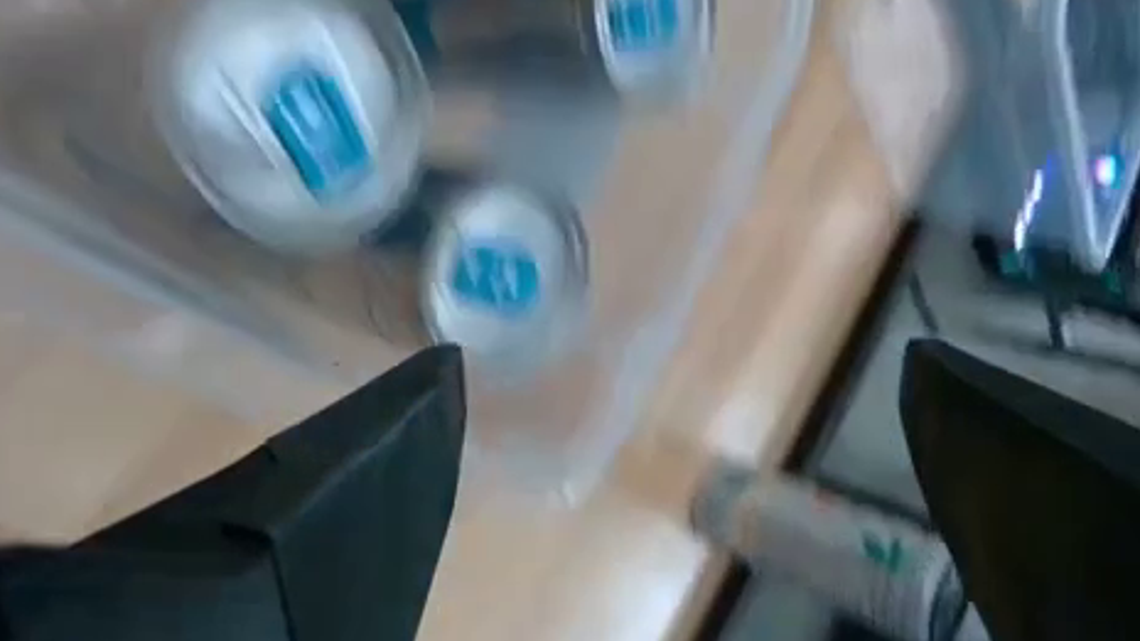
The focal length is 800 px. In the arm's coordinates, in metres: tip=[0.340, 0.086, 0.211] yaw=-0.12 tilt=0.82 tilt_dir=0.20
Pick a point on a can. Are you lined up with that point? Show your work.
Can: at (296, 101)
Where the gripper would land if lowered straight down: (169, 249)
Gap right in the picture ≈ -0.018 m, ignoring height (the point only appears right of the landing spot because of the viewpoint)
Gap up in the picture ≈ 0.041 m
Picture right, in the arm's axes = (cos(yaw), sin(yaw)) = (cos(-0.12), sin(-0.12)) = (0.993, -0.120)
Picture up, in the arm's axes = (-sin(yaw), cos(yaw)) = (0.120, 0.993)
Move = gap right × picture right + gap up × picture up = -0.018 × (0.993, -0.120) + 0.041 × (0.120, 0.993) = (-0.013, 0.043) m
Goal = tip + move = (0.340, 0.086) + (-0.013, 0.043) = (0.327, 0.129) m
Distance to move = √((-0.013)² + 0.043²) = 0.045 m
Lined up (within 0.02 m)? 0.045 ≥ 0.02, so no
